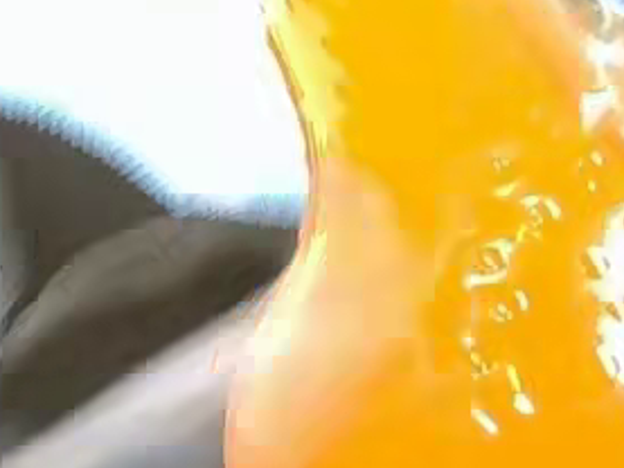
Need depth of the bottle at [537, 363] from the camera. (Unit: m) 0.068
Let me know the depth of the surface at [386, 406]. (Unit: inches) 2.8
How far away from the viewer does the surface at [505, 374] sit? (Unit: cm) 6.8
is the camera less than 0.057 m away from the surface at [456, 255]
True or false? false
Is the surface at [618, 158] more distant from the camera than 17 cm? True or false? false
